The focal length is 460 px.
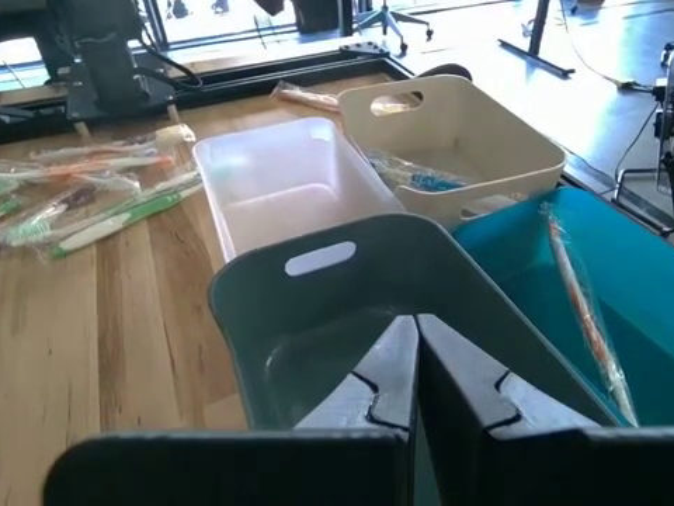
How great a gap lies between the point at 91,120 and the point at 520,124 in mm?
492

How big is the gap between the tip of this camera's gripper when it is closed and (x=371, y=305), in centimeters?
21.4

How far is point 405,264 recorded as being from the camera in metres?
0.300

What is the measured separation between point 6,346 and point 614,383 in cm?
39.9

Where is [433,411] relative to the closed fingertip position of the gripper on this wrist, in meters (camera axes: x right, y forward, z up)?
(-0.003, -0.023, -0.012)

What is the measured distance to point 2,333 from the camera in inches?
13.59

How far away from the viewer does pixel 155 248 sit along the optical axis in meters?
0.406

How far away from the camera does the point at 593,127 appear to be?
219.4 cm

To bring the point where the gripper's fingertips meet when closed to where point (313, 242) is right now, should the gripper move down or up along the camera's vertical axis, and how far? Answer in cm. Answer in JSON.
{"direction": "up", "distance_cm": 2.5}

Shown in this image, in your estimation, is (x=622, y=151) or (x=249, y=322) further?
(x=622, y=151)

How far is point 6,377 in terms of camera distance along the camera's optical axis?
0.317 m

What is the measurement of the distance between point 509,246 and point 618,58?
3.276 metres

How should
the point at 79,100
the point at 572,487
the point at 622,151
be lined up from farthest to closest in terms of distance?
the point at 622,151 → the point at 79,100 → the point at 572,487

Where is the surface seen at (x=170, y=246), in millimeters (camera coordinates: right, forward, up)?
(-142, 406, 6)

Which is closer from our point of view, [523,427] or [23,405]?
[523,427]

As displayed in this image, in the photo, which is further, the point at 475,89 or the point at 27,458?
the point at 475,89

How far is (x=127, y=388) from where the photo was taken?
11.95 inches

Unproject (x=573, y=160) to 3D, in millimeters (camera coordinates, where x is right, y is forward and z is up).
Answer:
(1074, 1963, 418)

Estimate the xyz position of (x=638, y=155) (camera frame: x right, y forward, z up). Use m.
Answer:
(1.394, 1.970, 0.453)

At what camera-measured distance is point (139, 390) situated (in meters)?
0.302

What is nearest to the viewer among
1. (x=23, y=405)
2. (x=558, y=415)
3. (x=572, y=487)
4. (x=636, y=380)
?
(x=572, y=487)

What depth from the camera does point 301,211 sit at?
43.1 cm

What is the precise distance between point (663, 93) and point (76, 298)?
1902mm

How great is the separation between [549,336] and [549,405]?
0.274 meters

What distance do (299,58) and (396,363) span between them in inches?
26.95

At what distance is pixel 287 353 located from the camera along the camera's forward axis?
30.6 centimetres

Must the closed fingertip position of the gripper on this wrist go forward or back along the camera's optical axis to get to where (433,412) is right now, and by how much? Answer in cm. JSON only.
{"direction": "back", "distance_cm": 2.3}
